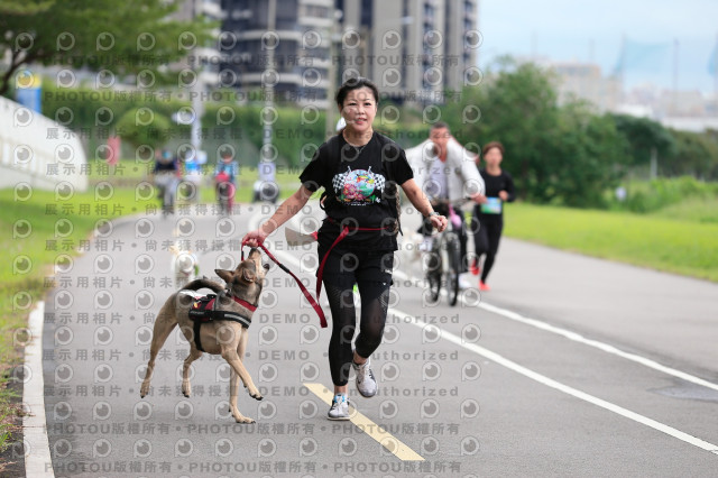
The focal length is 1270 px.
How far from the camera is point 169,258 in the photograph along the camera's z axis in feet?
65.3

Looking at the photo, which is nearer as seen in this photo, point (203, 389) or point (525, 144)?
point (203, 389)

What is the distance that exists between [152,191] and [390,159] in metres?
35.3

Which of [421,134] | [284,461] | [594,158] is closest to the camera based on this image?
[284,461]

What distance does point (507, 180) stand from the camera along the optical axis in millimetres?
16422

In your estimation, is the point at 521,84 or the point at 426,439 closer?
the point at 426,439

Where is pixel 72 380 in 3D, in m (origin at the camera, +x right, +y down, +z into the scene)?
(-2.11, 1.04, 9.32)

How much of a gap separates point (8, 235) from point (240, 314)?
57.5ft

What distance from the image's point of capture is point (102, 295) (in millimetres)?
15039

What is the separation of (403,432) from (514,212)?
38118 mm

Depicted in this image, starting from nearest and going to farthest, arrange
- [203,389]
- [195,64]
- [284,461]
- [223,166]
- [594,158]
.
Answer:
[284,461], [203,389], [223,166], [195,64], [594,158]

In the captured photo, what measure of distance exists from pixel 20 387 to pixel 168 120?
58776 millimetres

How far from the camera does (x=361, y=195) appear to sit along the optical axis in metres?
7.52

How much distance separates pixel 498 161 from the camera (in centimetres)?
1644

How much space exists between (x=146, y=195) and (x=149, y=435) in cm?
3521

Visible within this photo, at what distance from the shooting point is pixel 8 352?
34.0 ft

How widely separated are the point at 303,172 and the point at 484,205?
9231mm

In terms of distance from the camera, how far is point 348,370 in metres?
7.92

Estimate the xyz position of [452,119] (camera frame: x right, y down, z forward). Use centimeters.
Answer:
(478, -609, 6456)

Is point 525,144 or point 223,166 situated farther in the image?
point 525,144

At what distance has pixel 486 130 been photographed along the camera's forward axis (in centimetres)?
6259

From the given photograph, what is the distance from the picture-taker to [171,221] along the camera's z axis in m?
31.1

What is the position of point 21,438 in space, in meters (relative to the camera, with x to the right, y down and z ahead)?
(-1.94, 1.14, 7.27)
